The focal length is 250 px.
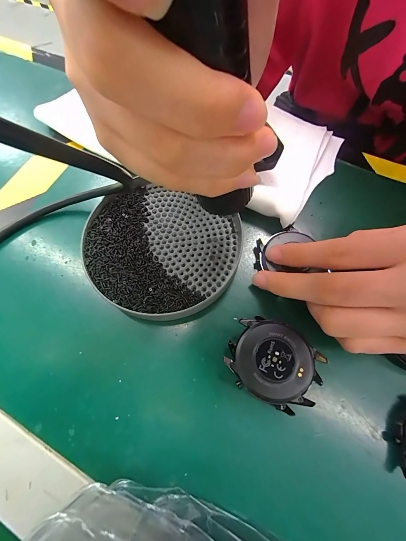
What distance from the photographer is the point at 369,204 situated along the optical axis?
20.4 cm

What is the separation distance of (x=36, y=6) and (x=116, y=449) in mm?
2712

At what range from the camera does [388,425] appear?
0.147 m

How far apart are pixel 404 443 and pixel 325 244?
116mm

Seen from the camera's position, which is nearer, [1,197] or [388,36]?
[388,36]

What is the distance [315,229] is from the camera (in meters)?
0.195

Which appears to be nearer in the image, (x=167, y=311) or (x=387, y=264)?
(x=387, y=264)

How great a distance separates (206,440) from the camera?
0.179 meters

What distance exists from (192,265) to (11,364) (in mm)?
146

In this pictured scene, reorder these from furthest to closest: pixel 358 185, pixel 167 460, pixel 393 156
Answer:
1. pixel 393 156
2. pixel 358 185
3. pixel 167 460

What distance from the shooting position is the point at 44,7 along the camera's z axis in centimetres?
170.8

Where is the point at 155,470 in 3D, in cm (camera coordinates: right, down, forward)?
(-2.8, 11.5, 14.4)

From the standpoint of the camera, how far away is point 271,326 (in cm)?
15.1

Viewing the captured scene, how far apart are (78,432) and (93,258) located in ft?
0.357

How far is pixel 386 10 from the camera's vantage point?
0.579 feet

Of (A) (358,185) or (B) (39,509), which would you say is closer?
(B) (39,509)

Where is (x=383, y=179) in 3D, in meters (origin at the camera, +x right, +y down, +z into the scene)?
(0.150, -0.076, 0.209)

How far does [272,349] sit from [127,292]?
97 mm

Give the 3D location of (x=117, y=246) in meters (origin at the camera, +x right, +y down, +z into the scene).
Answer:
(-0.062, -0.018, 0.181)

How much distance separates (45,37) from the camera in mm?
1734

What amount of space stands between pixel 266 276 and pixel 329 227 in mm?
75

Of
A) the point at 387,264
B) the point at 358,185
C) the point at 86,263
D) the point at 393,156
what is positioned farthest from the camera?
the point at 393,156

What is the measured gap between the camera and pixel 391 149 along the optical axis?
296 millimetres
